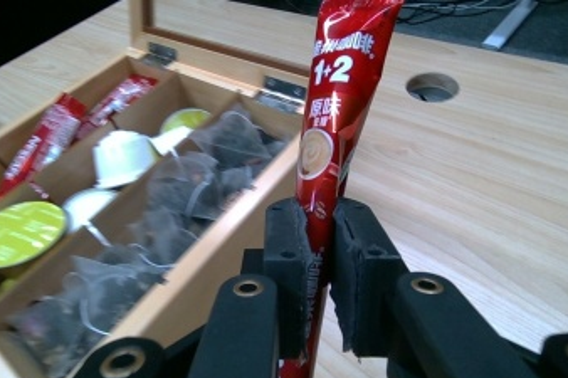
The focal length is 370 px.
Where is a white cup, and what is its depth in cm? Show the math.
Pixel: (125, 153)
Opposite edges: (95, 161), (155, 155)
Apparent span = √((155 − 95)² + (161 − 155)²) = 60 px
Actual span ≈ 4.1 cm
Distance = focal length × actual span / apparent span = 370 × 4.1 / 60 = 25.3 cm
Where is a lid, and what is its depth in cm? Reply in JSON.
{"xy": [21, 231], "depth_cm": 21.8}
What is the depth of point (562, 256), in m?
0.234
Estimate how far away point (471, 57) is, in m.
0.382
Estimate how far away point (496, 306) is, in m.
0.220
